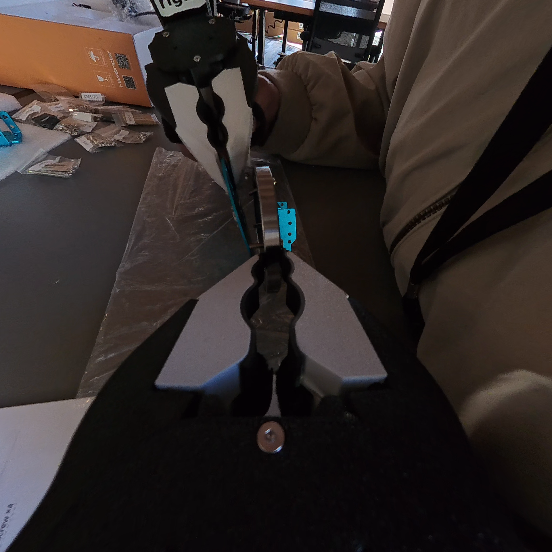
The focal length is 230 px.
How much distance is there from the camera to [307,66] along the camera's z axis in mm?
273

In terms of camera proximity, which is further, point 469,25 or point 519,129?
point 469,25

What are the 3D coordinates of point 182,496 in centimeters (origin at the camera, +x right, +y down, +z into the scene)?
(-1.7, 4.0, 4.2)

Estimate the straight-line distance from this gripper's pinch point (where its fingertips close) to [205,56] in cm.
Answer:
17.5

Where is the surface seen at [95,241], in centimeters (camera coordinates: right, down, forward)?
(-16.7, -3.2, 21.4)

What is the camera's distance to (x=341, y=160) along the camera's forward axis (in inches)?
13.21

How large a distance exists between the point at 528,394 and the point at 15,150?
19.60 inches

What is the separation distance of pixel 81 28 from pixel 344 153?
1.309 ft

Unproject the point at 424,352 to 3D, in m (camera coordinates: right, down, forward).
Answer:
(0.113, 0.058, 0.177)

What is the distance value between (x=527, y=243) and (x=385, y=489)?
0.148 metres

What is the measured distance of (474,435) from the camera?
0.130 meters

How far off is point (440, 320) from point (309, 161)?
27.1 cm

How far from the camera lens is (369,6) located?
154.2cm

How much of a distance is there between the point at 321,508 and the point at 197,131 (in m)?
0.210

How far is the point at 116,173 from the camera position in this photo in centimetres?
27.7

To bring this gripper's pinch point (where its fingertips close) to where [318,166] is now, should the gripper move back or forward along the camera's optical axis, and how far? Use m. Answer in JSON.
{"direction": "forward", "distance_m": 0.192}

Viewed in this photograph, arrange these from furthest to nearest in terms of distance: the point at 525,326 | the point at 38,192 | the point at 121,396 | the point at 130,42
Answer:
the point at 130,42 → the point at 38,192 → the point at 525,326 → the point at 121,396

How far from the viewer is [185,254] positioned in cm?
21.8

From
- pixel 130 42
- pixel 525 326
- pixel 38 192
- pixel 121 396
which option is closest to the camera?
pixel 121 396

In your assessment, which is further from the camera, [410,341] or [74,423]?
[410,341]

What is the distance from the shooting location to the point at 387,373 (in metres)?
0.067

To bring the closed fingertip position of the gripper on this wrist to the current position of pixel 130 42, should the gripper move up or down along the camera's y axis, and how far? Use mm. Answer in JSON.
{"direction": "up", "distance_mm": 313}

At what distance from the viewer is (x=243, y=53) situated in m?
0.190

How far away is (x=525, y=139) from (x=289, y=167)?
25.6cm

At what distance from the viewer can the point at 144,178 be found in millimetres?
278

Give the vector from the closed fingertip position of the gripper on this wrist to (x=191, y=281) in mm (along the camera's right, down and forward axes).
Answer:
(-74, 20, 48)
